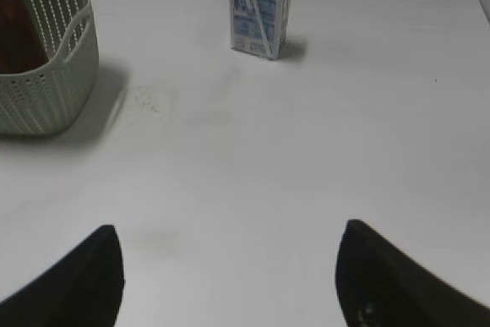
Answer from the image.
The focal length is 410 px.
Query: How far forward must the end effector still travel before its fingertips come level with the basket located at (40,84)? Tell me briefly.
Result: 26.0 cm more.
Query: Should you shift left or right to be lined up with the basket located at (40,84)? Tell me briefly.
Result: That's left.
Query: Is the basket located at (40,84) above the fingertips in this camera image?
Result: Yes.
